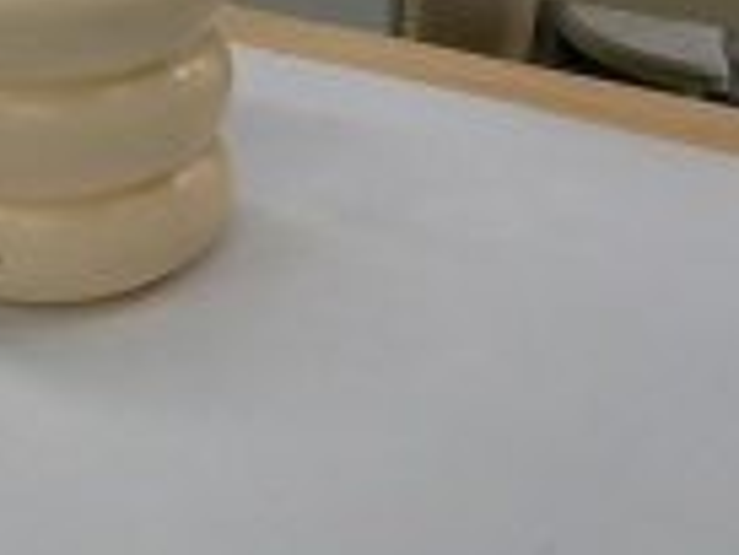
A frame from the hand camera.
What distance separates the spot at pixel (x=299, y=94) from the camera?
456 millimetres.
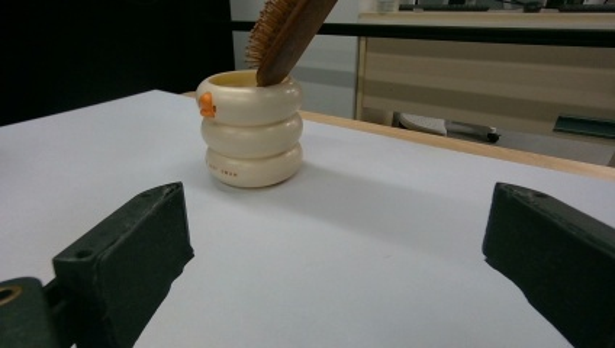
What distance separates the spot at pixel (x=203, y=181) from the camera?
328 millimetres.
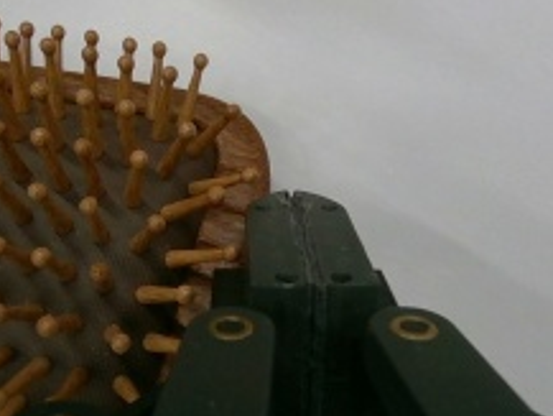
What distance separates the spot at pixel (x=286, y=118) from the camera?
139 millimetres.
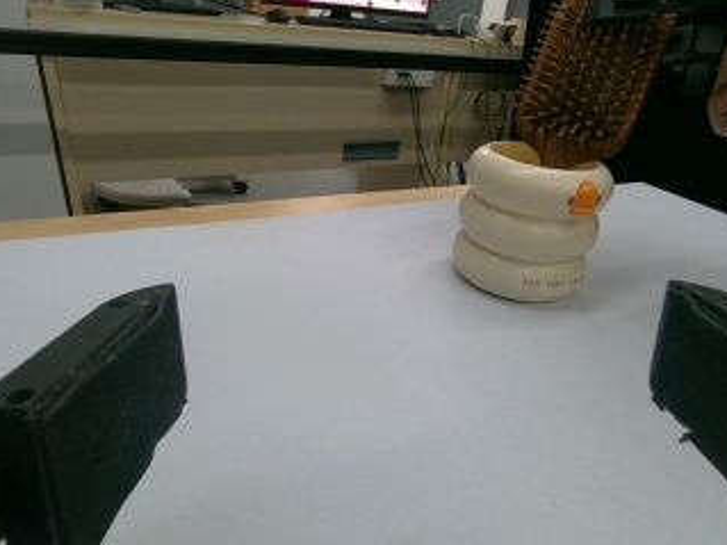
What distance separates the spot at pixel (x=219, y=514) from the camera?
194 millimetres.
